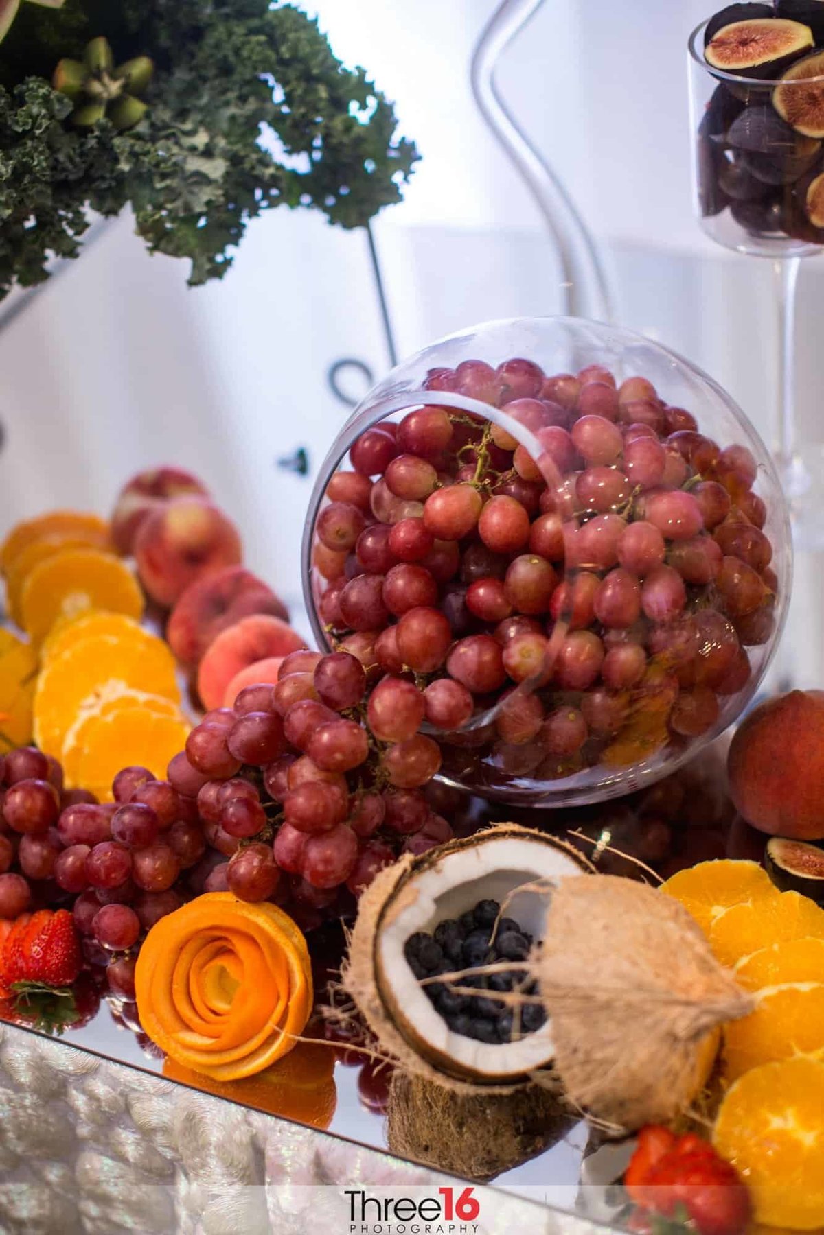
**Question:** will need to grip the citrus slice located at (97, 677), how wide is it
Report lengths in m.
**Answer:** 0.071 meters

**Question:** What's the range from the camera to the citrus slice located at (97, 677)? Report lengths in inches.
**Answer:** 39.9 inches

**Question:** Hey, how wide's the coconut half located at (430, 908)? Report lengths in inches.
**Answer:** 3.8 inches

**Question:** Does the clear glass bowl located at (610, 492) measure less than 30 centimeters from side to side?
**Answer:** Yes

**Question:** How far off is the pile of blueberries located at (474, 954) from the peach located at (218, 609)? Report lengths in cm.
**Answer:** 42.4 centimeters

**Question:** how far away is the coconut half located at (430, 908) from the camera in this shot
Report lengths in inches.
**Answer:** 27.8 inches

